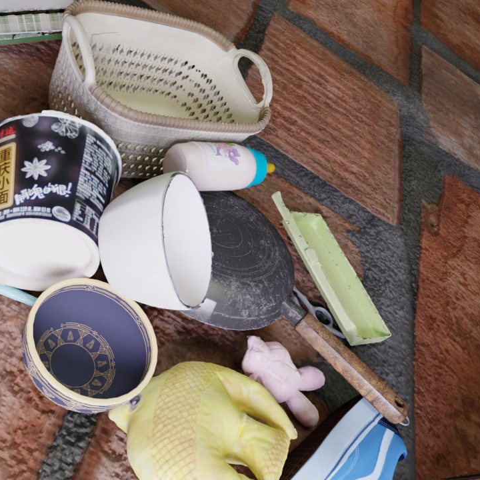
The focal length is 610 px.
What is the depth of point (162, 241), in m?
0.484
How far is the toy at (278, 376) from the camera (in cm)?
61.1
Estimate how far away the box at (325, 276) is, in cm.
73.2
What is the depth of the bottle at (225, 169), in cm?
66.2
